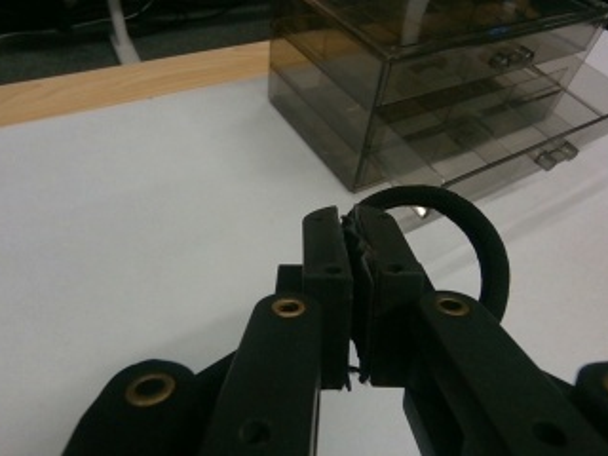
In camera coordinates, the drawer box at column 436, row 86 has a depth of 10.6 inches.
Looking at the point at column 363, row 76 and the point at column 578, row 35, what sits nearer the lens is the point at column 363, row 76.
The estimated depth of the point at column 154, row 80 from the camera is 16.1 inches.
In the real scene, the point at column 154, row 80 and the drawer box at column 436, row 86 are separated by 11.0 inches, point to point.
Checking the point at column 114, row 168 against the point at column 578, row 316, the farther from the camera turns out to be the point at column 114, row 168.
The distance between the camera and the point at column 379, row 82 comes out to 9.4 inches.
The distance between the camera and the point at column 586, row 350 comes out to 9.6 inches.
